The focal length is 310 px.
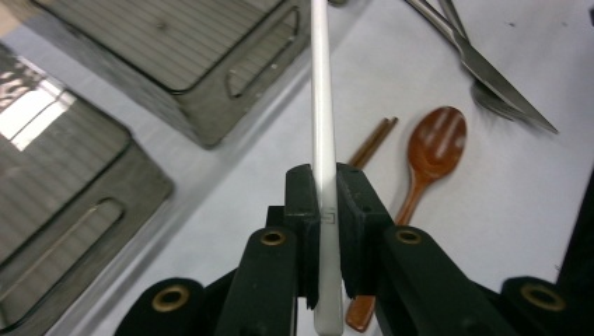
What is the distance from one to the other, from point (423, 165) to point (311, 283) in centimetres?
17.9

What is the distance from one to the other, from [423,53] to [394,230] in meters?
0.269

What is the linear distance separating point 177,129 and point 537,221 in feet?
0.946

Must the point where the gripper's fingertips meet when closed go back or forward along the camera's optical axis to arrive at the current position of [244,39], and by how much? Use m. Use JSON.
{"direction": "forward", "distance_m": 0.077}

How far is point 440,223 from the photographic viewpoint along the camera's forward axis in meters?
0.226

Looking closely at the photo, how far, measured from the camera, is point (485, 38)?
0.298 metres

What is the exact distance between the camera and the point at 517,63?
287 millimetres

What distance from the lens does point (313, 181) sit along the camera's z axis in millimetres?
97

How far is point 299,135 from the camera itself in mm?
252

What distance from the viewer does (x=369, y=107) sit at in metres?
0.264

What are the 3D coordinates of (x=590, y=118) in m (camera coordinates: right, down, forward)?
(0.258, -0.044, 0.265)

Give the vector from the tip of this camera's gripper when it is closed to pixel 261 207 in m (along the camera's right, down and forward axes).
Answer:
(-0.036, 0.022, 0.115)

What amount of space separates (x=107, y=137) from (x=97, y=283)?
4.43 inches

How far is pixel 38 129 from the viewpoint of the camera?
246mm

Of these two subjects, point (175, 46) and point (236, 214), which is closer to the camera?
point (236, 214)

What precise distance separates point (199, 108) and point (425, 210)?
0.177 m

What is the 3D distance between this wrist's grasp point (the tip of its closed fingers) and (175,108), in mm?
130

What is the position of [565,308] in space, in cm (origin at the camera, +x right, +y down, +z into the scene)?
(4.6, 2.4, 5.2)

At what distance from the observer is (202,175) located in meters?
0.237

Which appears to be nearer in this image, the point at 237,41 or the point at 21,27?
the point at 237,41

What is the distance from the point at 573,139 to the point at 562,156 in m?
0.022

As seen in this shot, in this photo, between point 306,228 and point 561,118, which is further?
point 561,118

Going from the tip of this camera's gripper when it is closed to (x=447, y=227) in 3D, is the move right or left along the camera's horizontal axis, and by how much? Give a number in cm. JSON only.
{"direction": "right", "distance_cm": 10.2}

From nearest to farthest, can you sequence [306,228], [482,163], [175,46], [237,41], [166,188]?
[306,228], [237,41], [166,188], [482,163], [175,46]

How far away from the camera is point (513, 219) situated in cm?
22.8

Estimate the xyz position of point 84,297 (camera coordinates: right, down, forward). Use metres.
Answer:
(-0.142, 0.086, 0.201)

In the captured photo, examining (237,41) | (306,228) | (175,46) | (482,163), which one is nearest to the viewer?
(306,228)
